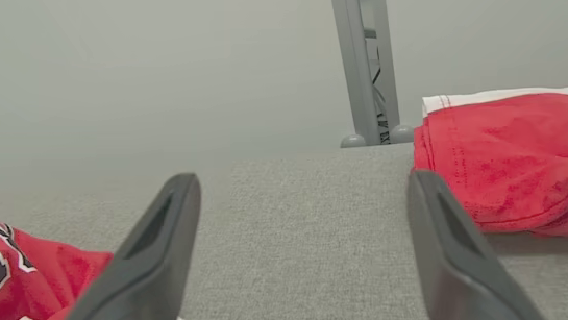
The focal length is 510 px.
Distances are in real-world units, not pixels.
Give an estimate of the distance between pixel (x=423, y=198) and pixel (x=282, y=78). Answer: 64 cm
depth from camera for pixel (x=423, y=198) Answer: 9 cm
How far does the camera sit from pixel (x=527, y=22)? Answer: 63 cm
Pixel (x=282, y=78) closer than 150 cm to the lens? Answer: Yes
Please report the distance between the lens and pixel (x=22, y=95). Answer: 81 cm
Give an estimate of the distance between pixel (x=521, y=129) and pixel (x=319, y=178). Answer: 15 cm
How much further from the lens than pixel (x=521, y=129) is pixel (x=108, y=108)? Answer: 48 cm
